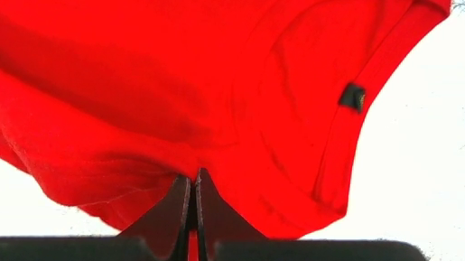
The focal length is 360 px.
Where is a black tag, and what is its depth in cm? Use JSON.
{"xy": [354, 94], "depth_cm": 22.8}
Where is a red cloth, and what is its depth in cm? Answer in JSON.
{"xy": [117, 50], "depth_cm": 22.0}
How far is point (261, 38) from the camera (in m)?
0.221
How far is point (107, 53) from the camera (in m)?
0.220
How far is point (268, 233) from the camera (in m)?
0.240
